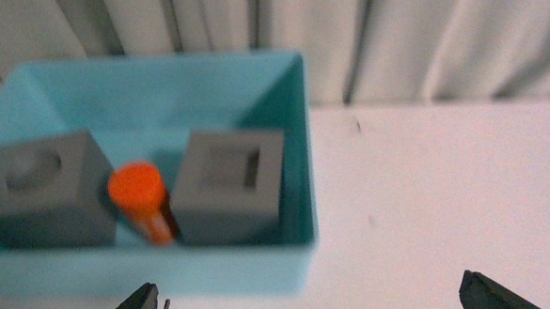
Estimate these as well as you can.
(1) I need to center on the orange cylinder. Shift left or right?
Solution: left
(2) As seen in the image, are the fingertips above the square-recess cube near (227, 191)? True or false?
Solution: false
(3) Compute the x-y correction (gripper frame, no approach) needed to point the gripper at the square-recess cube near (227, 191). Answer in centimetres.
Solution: left: 3.9 / down: 7.7
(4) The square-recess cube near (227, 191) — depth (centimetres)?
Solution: 30.9
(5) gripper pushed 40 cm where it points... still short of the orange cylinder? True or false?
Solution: false
